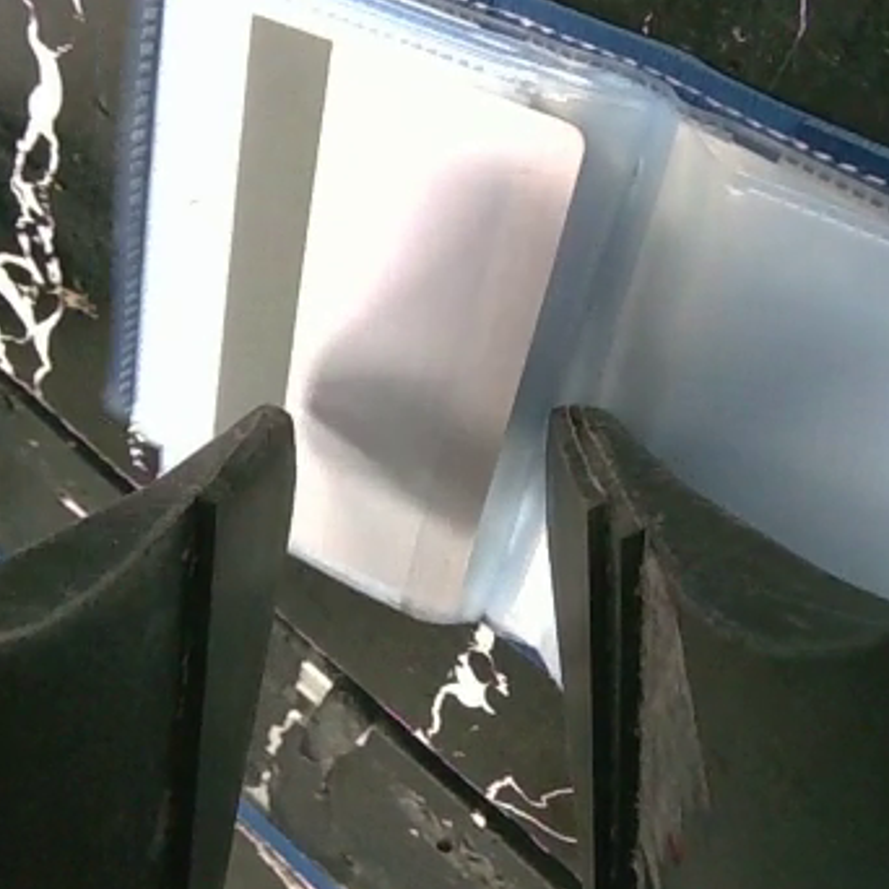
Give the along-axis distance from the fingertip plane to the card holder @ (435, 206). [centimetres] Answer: 1.5
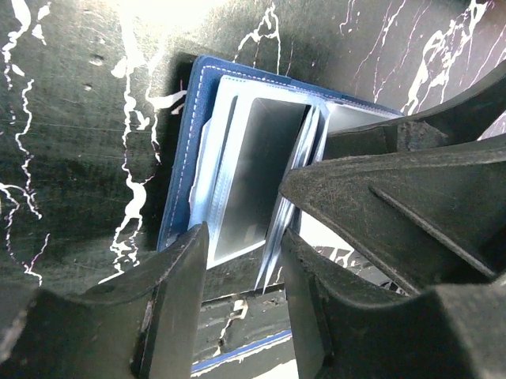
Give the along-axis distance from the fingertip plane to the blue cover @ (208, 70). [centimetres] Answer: 4.0
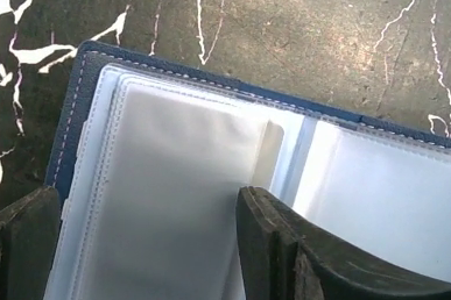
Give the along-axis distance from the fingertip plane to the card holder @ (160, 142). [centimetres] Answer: 1.6
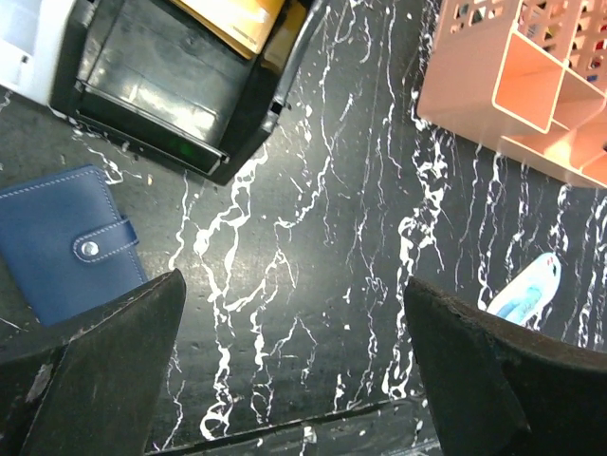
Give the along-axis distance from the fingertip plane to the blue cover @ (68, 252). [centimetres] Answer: 6.5
